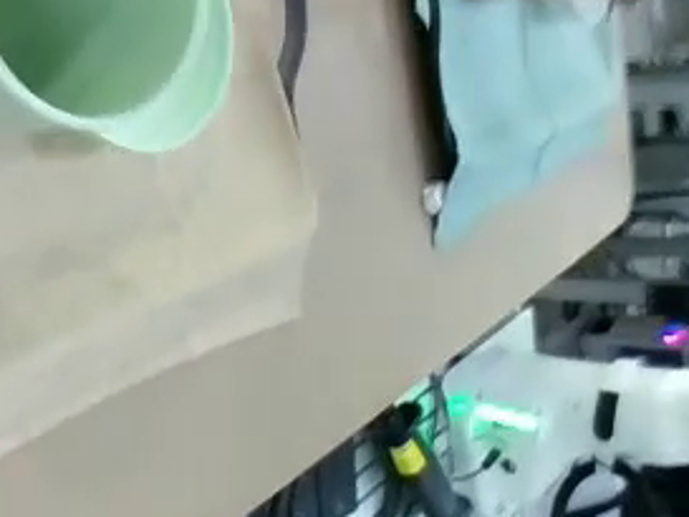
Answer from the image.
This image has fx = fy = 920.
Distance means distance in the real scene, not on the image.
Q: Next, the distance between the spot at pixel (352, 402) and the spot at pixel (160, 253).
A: 0.227 m
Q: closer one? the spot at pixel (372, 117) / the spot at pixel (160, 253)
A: The spot at pixel (160, 253)
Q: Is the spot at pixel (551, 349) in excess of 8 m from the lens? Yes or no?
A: No
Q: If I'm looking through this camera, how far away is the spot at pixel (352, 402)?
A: 0.638 m
